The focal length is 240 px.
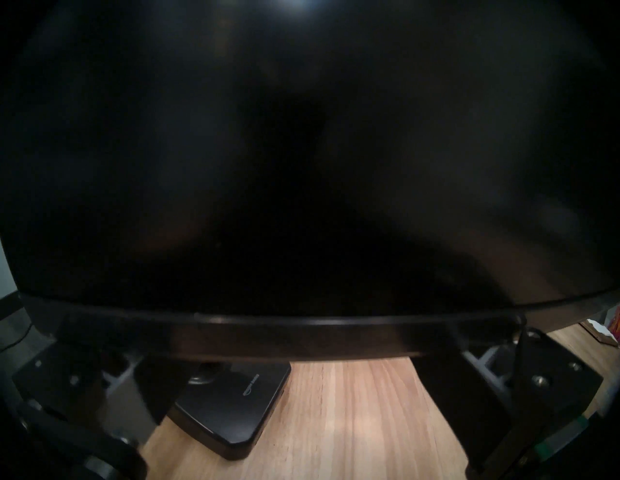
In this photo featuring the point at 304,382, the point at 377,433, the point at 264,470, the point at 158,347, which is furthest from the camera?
the point at 304,382

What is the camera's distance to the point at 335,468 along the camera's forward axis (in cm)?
14.7

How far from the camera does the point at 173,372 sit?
6.7 centimetres

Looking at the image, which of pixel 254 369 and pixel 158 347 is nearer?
pixel 158 347

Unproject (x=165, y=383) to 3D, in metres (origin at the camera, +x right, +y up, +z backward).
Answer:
(-0.044, -0.044, -0.064)

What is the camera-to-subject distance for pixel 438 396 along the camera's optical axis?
68 millimetres

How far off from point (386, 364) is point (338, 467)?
14.5 cm

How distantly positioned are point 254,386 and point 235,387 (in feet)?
0.05

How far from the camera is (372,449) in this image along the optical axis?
0.17 m

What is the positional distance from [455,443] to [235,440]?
8.02 inches

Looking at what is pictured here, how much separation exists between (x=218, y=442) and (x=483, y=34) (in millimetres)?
216

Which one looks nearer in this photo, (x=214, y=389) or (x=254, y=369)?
(x=214, y=389)

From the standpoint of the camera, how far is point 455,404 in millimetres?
60

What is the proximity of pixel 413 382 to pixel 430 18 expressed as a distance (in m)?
0.32

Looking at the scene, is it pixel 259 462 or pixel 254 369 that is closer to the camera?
pixel 259 462

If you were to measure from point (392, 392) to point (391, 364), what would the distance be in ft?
0.15

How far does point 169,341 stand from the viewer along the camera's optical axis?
0.160 feet

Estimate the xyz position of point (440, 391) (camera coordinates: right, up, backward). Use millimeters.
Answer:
(42, -49, -67)

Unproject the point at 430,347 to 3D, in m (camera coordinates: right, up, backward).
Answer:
(0.031, -0.028, -0.056)

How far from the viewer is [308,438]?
168 millimetres

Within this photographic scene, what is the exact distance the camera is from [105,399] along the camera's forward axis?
0.136 feet

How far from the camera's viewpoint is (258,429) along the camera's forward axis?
0.15 m

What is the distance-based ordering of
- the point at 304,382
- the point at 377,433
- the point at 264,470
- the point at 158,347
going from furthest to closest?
the point at 304,382 → the point at 377,433 → the point at 264,470 → the point at 158,347
